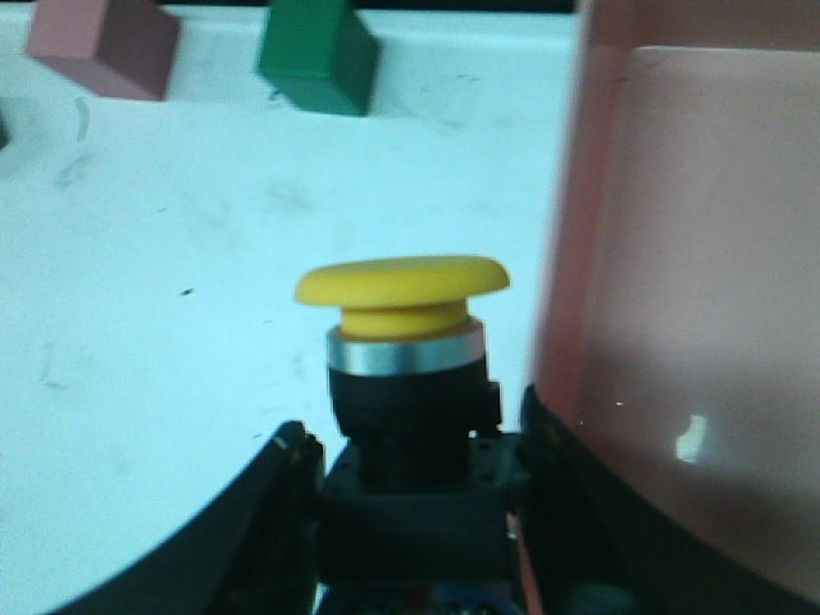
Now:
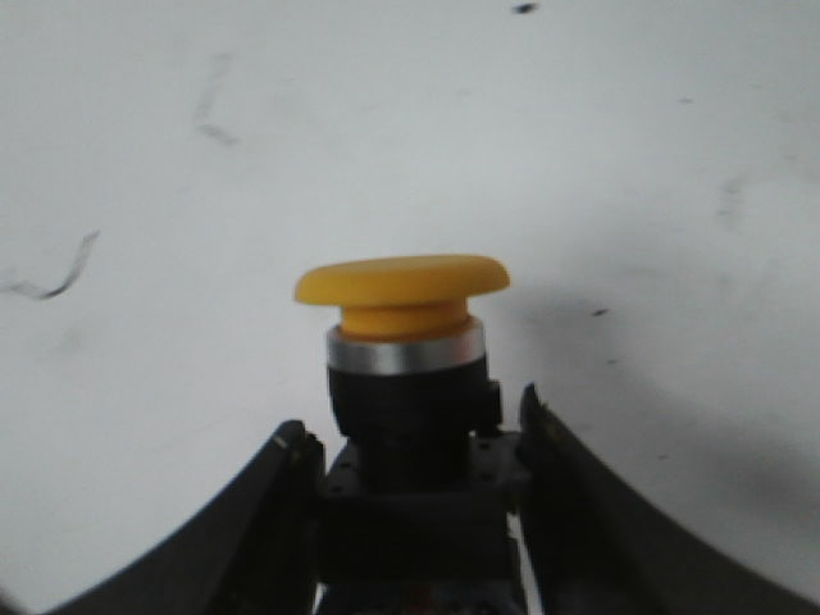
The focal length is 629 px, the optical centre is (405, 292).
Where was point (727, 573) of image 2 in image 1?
on the gripper
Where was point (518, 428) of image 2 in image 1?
on the gripper
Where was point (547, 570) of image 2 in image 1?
on the gripper
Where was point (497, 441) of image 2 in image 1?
on the gripper
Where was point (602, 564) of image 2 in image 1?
on the gripper
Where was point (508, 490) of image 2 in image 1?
on the gripper
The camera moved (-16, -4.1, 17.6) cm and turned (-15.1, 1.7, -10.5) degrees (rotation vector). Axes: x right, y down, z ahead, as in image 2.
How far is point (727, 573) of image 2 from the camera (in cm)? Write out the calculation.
Match in image 1: it moves with the camera, so can't triangulate
Depth by eye: about 6.7 cm
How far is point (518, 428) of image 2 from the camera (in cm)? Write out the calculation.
Match in image 1: it moves with the camera, so can't triangulate
Depth by eye: about 10.5 cm
